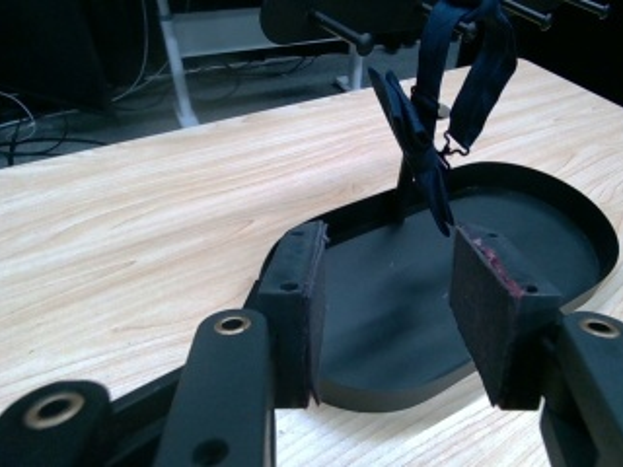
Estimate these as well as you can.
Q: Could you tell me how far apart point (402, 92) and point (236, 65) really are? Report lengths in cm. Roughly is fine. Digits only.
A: 203
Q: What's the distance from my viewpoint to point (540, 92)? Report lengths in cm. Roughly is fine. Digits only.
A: 56
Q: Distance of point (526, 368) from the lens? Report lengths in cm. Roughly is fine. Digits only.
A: 7
